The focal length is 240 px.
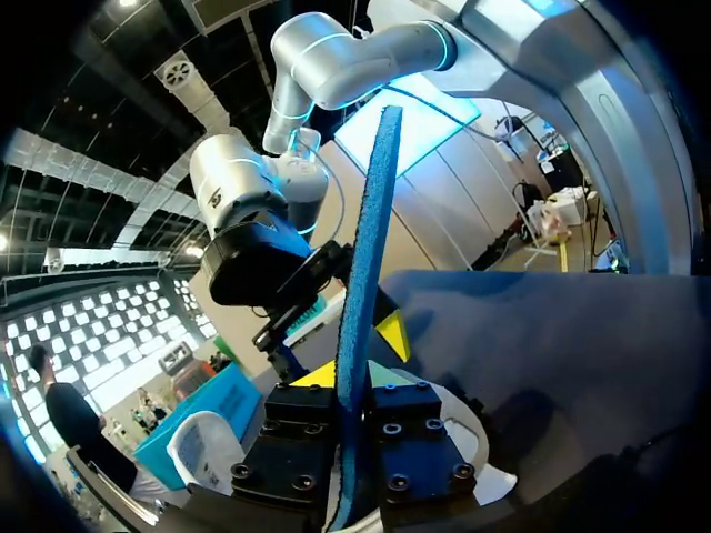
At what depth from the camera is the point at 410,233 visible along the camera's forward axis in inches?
83.18

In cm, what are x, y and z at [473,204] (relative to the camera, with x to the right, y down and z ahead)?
(123.9, -69.4, 213.2)

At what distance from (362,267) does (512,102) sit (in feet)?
1.747

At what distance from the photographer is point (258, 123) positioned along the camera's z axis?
4390 mm

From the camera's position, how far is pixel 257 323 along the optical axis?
235.2cm

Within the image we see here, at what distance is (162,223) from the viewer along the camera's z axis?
4.702 meters

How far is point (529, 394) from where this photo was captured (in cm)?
13.7

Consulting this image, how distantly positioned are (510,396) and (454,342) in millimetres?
139

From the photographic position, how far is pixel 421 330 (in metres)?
0.388

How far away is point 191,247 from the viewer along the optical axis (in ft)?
19.019

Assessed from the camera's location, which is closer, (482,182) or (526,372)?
(526,372)

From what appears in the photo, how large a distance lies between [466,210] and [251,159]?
7.632 feet

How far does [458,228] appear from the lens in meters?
2.157

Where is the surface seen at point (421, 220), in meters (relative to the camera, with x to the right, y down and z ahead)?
(0.633, -0.482, 2.094)

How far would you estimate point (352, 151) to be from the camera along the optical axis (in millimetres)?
1800

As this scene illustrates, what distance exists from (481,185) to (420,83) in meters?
1.264

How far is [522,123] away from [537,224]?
3.376ft

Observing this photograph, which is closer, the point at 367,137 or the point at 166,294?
the point at 367,137

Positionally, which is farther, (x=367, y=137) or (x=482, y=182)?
(x=482, y=182)

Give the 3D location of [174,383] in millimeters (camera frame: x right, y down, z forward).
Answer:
(-2650, 1656, 2434)

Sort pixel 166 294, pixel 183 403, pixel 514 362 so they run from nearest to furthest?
pixel 514 362
pixel 183 403
pixel 166 294

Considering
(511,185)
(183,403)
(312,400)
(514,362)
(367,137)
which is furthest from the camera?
(511,185)

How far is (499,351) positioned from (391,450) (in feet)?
0.725
